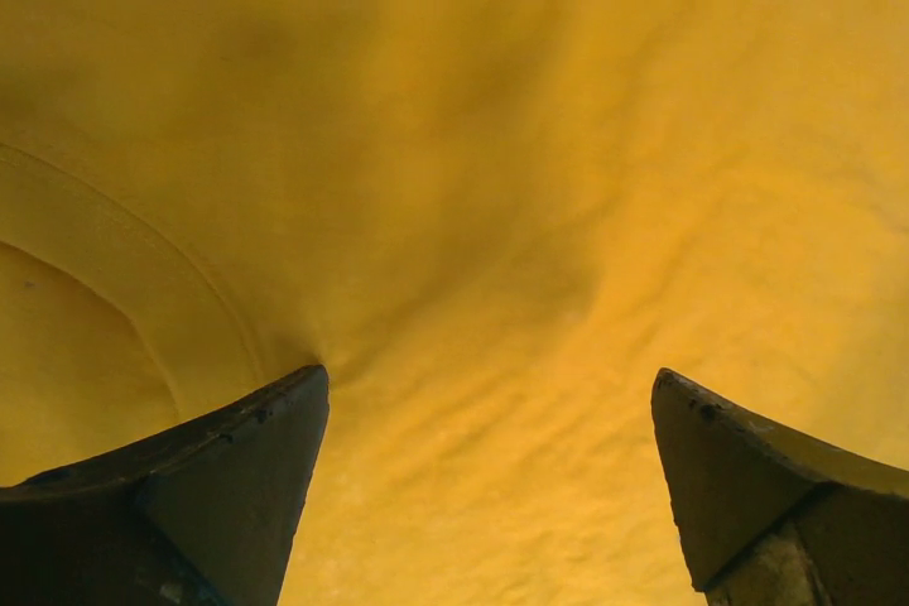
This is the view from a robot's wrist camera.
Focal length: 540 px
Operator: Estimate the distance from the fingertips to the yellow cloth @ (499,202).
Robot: ~48 millimeters
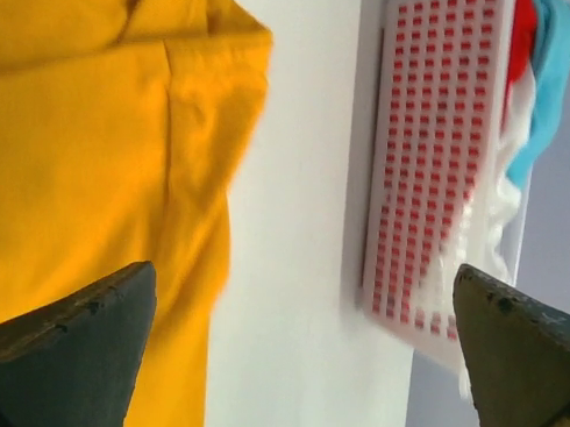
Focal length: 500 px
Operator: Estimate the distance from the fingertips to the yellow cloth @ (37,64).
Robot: ~103 millimeters
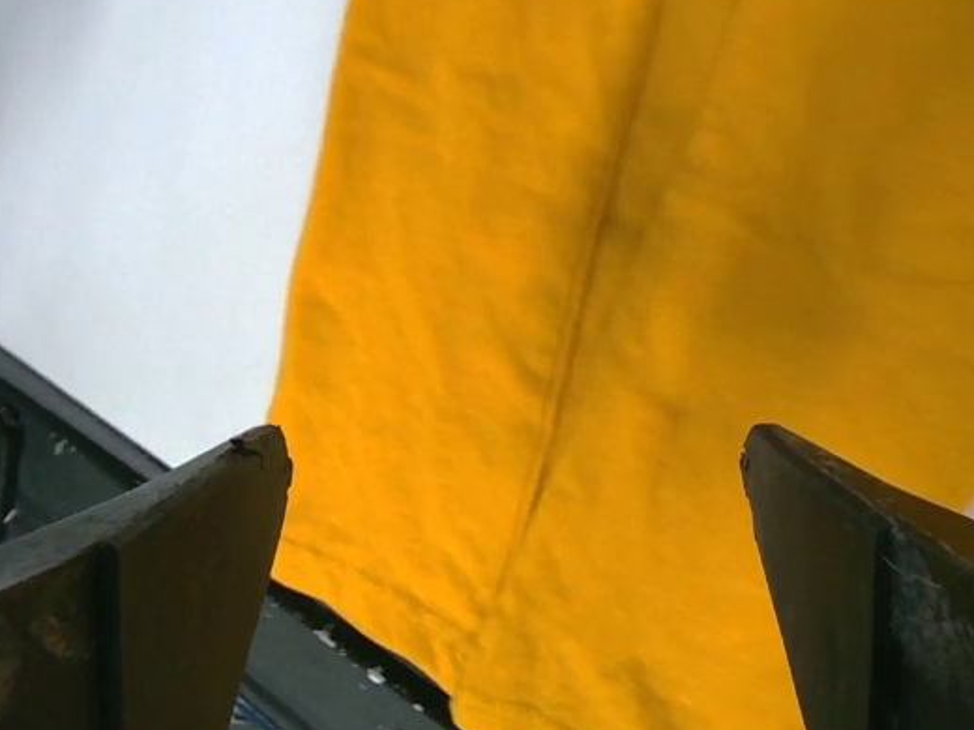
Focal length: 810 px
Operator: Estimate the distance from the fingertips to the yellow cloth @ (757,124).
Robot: ~116 millimeters
